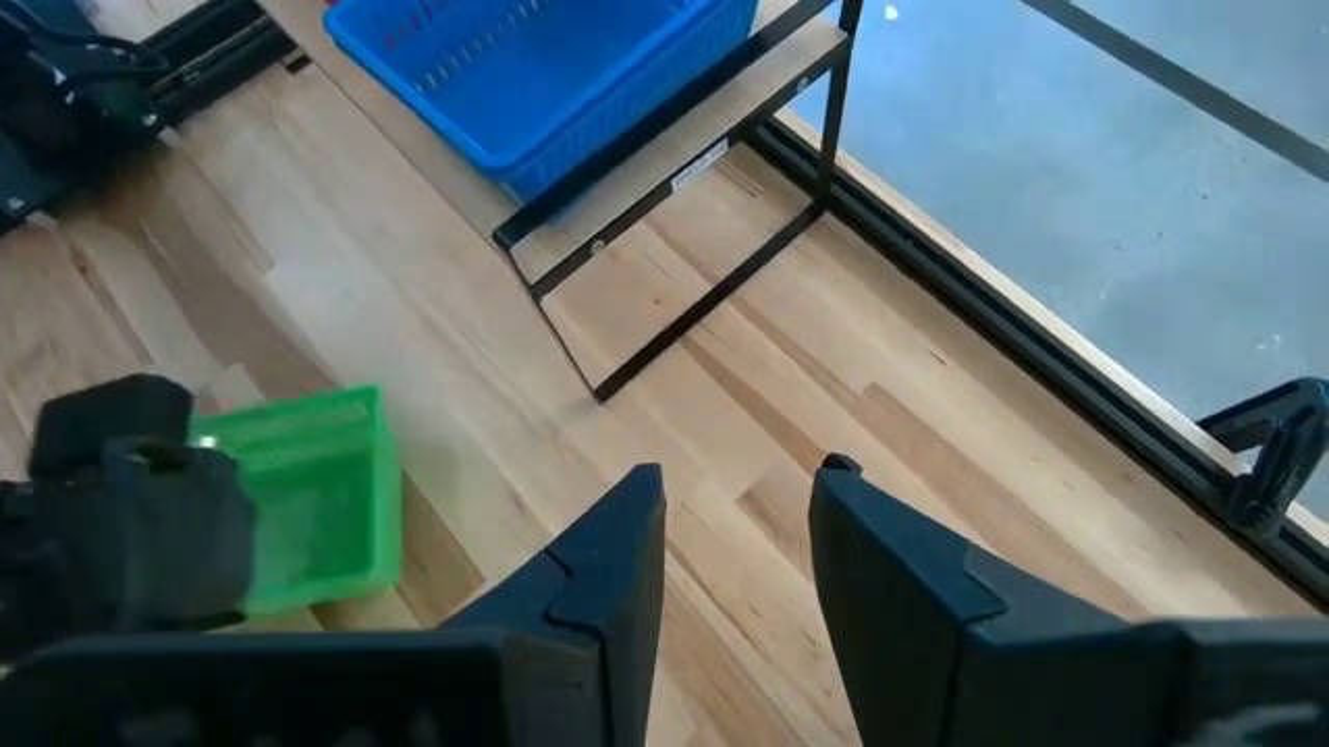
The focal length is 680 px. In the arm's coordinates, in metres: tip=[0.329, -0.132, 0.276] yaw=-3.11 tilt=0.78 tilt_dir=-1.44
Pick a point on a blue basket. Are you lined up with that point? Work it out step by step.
Blue basket: pixel (532, 75)
Spot straight below the gripper: (751, 617)
Offset right in the image ≈ -0.095 m
Offset up in the image ≈ 0.233 m
Image right, in the arm's axes = (cos(yaw), sin(yaw)) = (cos(-3.11), sin(-3.11)) = (-1.000, -0.032)
Image up, in the arm's axes = (-sin(yaw), cos(yaw)) = (0.032, -1.000)
Move = offset right · image right + offset up · image up = -0.095 · (-1.000, -0.032) + 0.233 · (0.032, -1.000) = (0.102, -0.230) m
New position = tip + move = (0.329, -0.132) + (0.102, -0.230) = (0.431, -0.362) m
Distance to move = √(0.102² + (-0.230)²) = 0.252 m
Lined up (within 0.02 m)? 0.252 ≥ 0.02, so no
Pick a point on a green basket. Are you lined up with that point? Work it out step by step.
Green basket: pixel (312, 447)
Spot straight below the gripper: (751, 617)
Offset right in the image ≈ -0.266 m
Offset up in the image ≈ 0.097 m
Image right, in the arm's axes = (cos(yaw), sin(yaw)) = (cos(-3.11), sin(-3.11)) = (-1.000, -0.032)
Image up, in the arm's axes = (-sin(yaw), cos(yaw)) = (0.032, -1.000)
Move = offset right · image right + offset up · image up = -0.266 · (-1.000, -0.032) + 0.097 · (0.032, -1.000) = (0.269, -0.088) m
New position = tip + move = (0.329, -0.132) + (0.269, -0.088) = (0.598, -0.220) m
Distance to move = √(0.269² + (-0.088)²) = 0.283 m
Lined up (within 0.02 m)? 0.283 ≥ 0.02, so no
